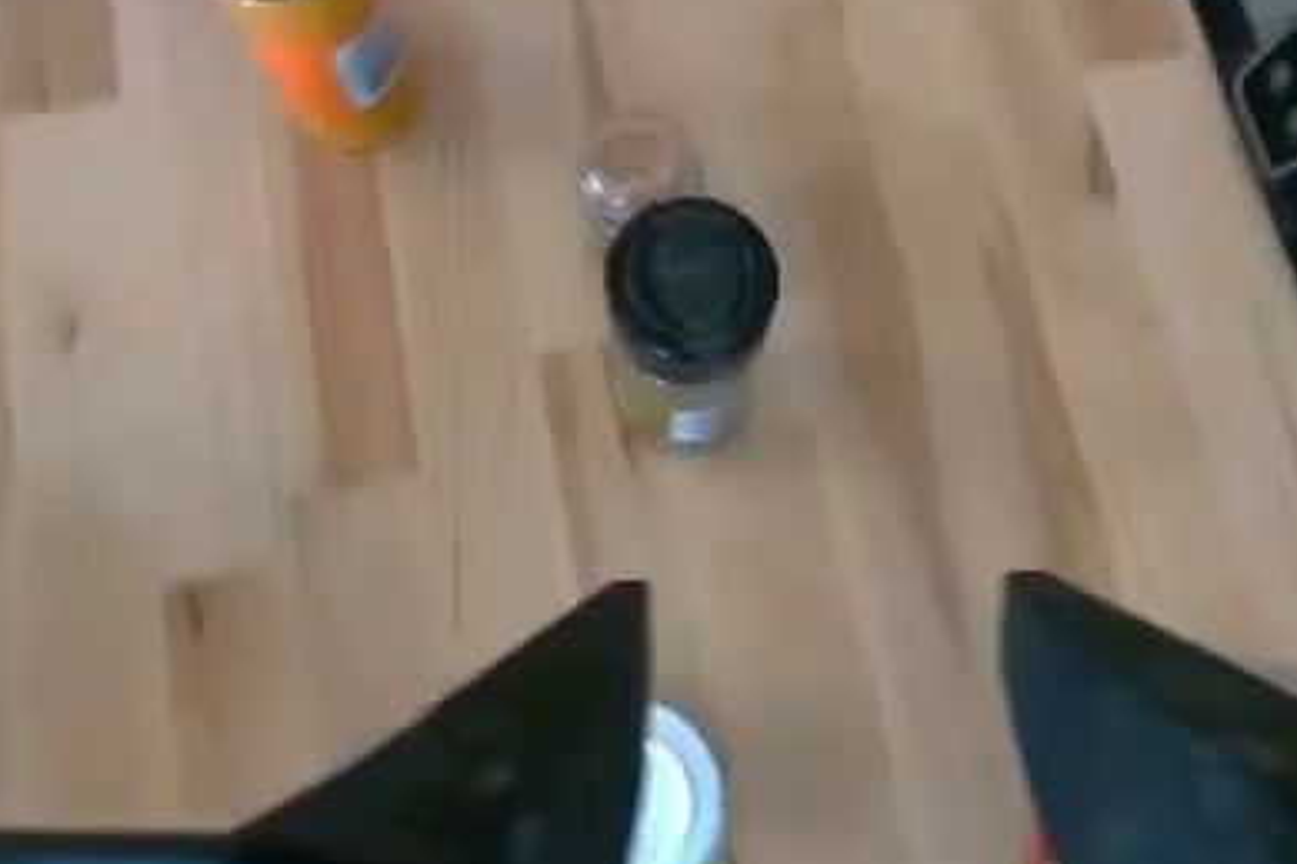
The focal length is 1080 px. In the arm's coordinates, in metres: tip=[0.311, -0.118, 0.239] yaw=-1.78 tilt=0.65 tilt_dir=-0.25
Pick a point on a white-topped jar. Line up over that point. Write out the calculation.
White-topped jar: at (681, 788)
Where the gripper would land: (725, 715)
Error right in the picture ≈ -0.014 m
Error up in the picture ≈ -0.022 m
Picture right, in the arm's axes = (cos(yaw), sin(yaw)) = (cos(-1.78), sin(-1.78)) = (-0.208, -0.978)
Picture up, in the arm's axes = (-sin(yaw), cos(yaw)) = (0.978, -0.208)
Move = error right * picture right + error up * picture up = -0.014 * (-0.208, -0.978) + (-0.022) * (0.978, -0.208) = (-0.019, 0.018) m
Target = tip + move = (0.311, -0.118) + (-0.019, 0.018) = (0.292, -0.100) m
Distance to move = sqrt((-0.019)^2 + 0.018^2) = 0.026 m
Lined up before moving (within 0.02 m)? 0.026 >= 0.02, so no
